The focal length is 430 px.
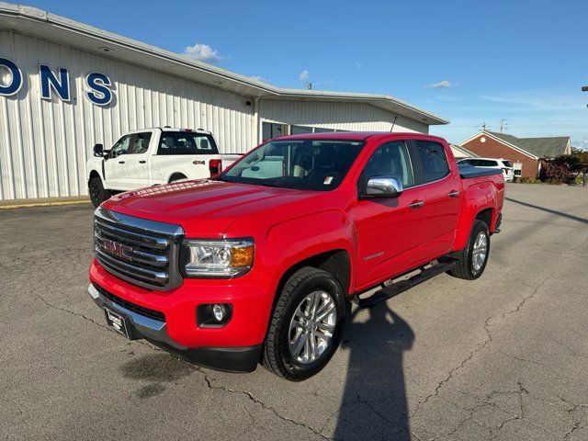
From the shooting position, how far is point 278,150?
4551mm

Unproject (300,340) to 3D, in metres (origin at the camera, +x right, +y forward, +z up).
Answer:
(0.05, 3.15, -0.89)

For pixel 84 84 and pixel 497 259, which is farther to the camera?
pixel 84 84

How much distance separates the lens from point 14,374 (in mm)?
3176

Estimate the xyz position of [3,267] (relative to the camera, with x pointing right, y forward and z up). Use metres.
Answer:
(-3.89, 5.70, -0.63)

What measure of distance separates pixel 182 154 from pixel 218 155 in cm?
114

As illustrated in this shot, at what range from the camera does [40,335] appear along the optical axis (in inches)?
150

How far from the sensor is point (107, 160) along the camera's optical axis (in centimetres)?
1070

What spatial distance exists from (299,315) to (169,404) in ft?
3.46

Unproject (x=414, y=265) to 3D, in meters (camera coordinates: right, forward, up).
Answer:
(1.28, 4.52, -0.48)

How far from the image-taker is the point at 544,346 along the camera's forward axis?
3832mm

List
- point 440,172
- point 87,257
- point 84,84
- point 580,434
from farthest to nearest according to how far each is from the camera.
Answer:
point 84,84 → point 87,257 → point 440,172 → point 580,434

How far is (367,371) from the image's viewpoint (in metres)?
3.33

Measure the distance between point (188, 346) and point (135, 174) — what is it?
8051 millimetres

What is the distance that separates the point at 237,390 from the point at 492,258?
5.61 meters

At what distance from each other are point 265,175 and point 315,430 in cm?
235

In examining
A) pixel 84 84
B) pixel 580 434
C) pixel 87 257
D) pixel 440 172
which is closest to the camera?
pixel 580 434

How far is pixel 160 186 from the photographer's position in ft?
13.0

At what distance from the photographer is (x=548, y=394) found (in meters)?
3.06

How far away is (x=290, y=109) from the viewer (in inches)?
750

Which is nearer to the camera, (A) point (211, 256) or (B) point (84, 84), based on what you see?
(A) point (211, 256)

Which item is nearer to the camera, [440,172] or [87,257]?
[440,172]

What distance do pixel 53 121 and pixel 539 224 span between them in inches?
535
